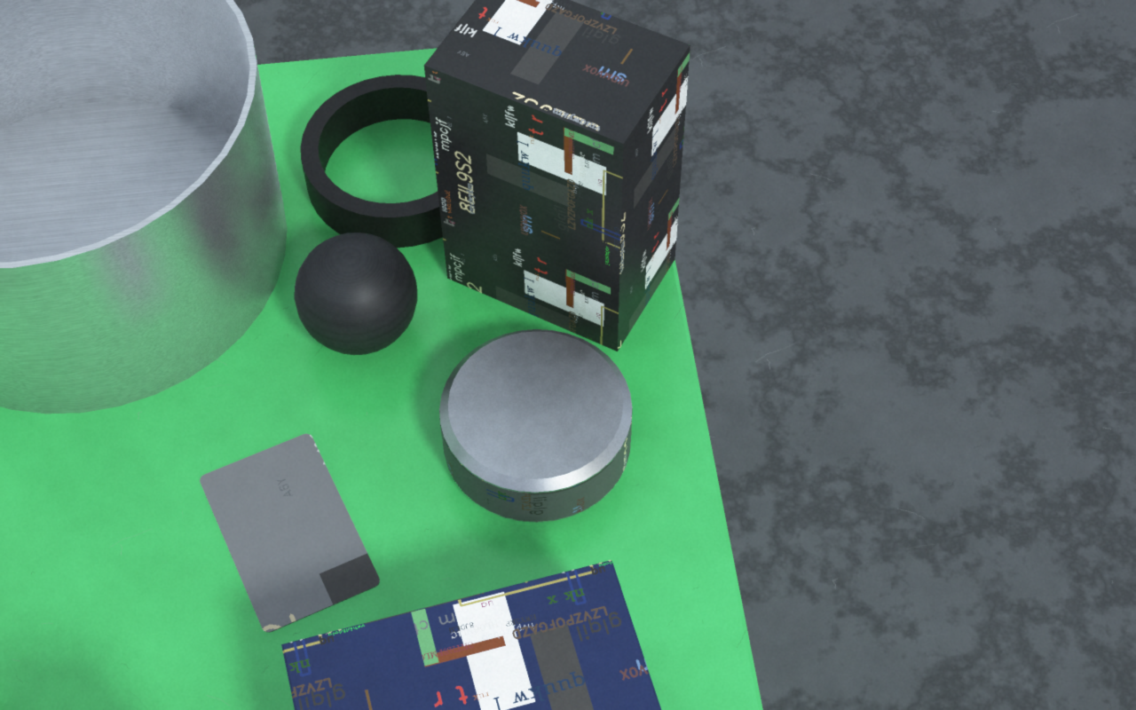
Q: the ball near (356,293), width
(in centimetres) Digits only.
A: 5.5
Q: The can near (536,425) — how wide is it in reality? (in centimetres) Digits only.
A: 8.3
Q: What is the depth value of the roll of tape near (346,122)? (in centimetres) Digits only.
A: 87.8
